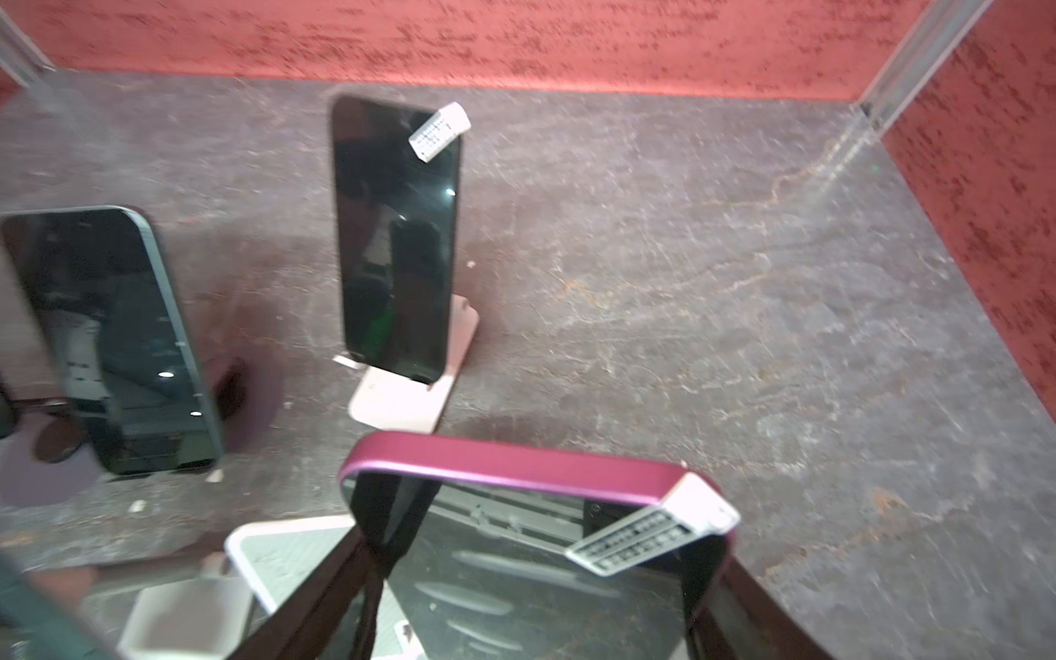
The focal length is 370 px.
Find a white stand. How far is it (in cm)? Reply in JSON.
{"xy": [394, 402], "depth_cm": 27.5}
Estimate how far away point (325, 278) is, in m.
0.341
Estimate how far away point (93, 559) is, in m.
0.233
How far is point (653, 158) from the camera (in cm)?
42.0
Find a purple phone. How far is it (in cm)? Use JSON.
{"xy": [548, 553], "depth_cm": 7.1}
